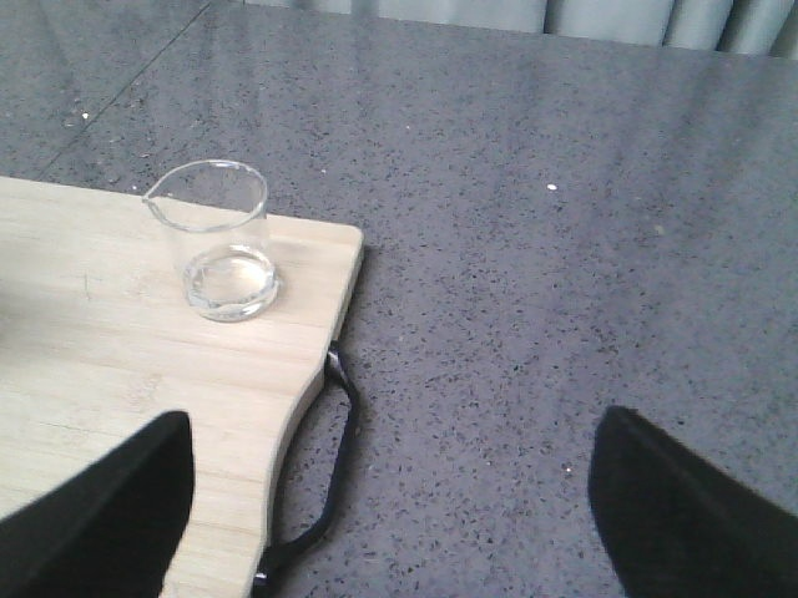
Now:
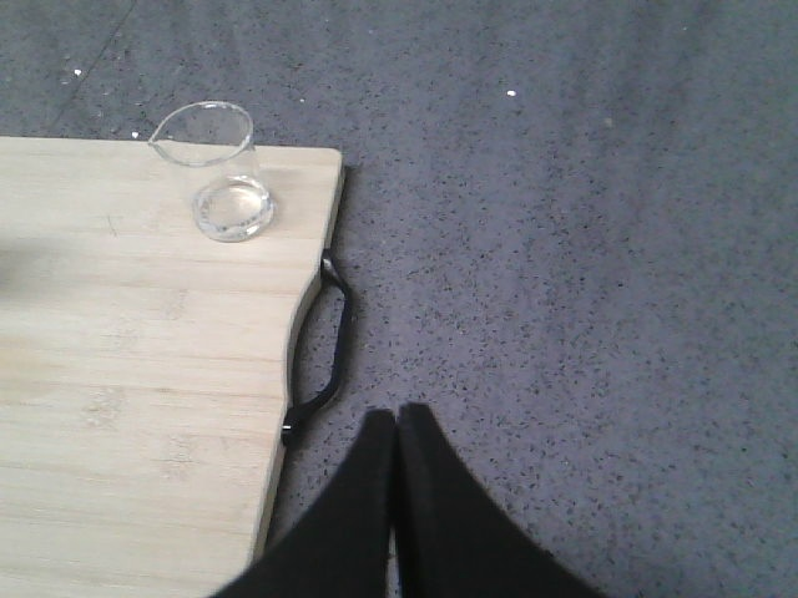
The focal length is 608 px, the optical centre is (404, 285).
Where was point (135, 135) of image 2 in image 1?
[134, 188]
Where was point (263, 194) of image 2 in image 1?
[268, 270]
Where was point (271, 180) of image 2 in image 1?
[279, 254]
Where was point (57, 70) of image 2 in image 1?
[64, 111]
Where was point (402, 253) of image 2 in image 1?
[421, 354]
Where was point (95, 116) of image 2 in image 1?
[94, 163]
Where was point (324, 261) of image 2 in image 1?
[331, 355]
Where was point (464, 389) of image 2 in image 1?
[489, 541]
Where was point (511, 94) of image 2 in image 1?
[552, 188]
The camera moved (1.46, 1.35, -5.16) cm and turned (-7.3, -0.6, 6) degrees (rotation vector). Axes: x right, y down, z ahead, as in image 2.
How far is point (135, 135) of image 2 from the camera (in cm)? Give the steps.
Match in image 1: (134, 188)
Lens distortion: small
Corrected for the turn = (134, 188) rotated by (7.3, 0.6, -6) degrees = (122, 137)
Parallax in x = 122 − 135 = -13 px
Pixels from centre = 122 − 404 = -282 px
Depth = (focal length × move right − pixels from centre × move ahead) ÷ parallax = (608 × 1.46 − (-282) × (-5.16)) ÷ (-13) = (887.68 − 1455.12) ÷ (-13) = -567.44 ÷ (-13) = 43.6 cm
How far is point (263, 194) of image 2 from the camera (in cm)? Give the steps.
Match in image 1: (268, 270)
Lens distortion: small
Corrected for the turn = (268, 270) rotated by (7.3, 0.6, -6) degrees = (268, 206)
Parallax in y = 206 − 194 = 12 px
Pixels from centre = 206 − 285 = -79 px
Depth = (focal length × move down − pixels from centre × move ahead) ÷ parallax = (608 × 1.35 − (-79) × (-5.16)) ÷ 12 = (820.8 − 407.64) ÷ 12 = 413.16 ÷ 12 = 34.4 cm
